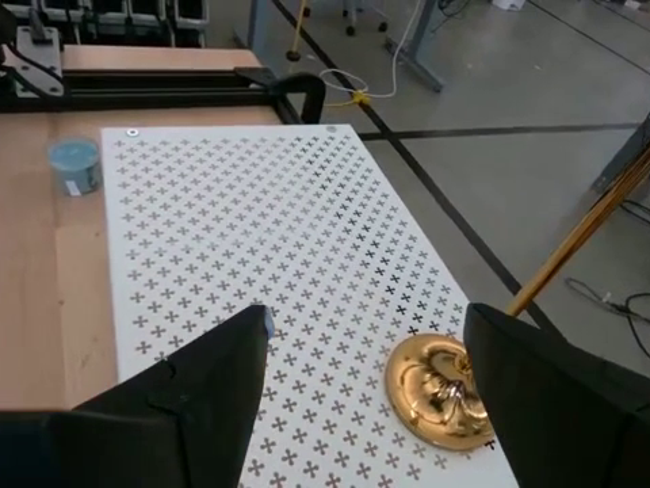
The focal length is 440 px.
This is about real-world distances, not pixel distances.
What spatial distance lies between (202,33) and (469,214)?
1.534 meters

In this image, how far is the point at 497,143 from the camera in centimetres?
257.0

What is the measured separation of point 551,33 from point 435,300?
16.977 feet

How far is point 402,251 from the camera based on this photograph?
313 mm

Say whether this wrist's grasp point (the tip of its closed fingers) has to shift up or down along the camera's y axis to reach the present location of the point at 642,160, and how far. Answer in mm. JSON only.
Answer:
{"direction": "up", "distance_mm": 46}

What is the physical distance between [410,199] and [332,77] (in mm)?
1124

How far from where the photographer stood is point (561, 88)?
339.6 cm

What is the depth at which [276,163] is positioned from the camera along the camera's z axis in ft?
1.157

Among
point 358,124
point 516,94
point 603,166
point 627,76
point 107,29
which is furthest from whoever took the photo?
point 627,76

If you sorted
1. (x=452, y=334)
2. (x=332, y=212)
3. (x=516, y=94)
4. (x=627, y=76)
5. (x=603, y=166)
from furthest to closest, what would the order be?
(x=627, y=76)
(x=516, y=94)
(x=603, y=166)
(x=332, y=212)
(x=452, y=334)

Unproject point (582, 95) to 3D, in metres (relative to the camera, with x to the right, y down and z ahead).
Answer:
(2.013, -1.156, 3.408)

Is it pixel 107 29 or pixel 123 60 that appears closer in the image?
pixel 123 60

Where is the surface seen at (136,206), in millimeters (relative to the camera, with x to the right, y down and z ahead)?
(-124, -24, 286)

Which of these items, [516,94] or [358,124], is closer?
[358,124]

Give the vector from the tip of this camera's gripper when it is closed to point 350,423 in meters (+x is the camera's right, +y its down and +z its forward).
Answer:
(0.002, 0.071, 0.109)

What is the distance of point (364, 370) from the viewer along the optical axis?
0.241 m

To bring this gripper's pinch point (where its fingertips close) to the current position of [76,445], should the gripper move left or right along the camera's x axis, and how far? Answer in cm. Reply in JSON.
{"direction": "left", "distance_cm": 3.2}

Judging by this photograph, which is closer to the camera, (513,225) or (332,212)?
(332,212)

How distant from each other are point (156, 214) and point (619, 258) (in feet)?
7.575

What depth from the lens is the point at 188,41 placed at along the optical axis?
2106 millimetres

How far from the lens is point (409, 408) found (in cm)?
22.3

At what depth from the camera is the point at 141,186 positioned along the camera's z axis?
300 mm

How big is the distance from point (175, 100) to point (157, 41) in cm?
172.1

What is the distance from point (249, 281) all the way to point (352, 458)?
4.54 inches

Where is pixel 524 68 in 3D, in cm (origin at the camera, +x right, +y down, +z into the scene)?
(162.8, -142.9, 356.6)

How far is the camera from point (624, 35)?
15.444ft

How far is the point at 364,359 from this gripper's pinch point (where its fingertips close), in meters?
0.145
